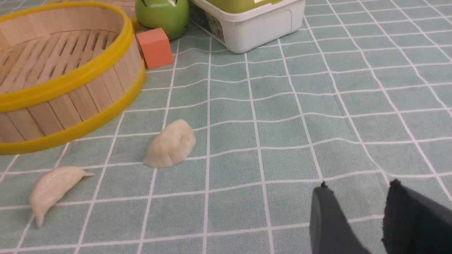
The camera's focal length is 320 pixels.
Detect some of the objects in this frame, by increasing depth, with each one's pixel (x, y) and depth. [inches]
round bamboo steamer basket: [67, 70]; 15.1 in
orange block: [155, 45]; 16.0 in
white plastic container: [242, 32]; 16.1 in

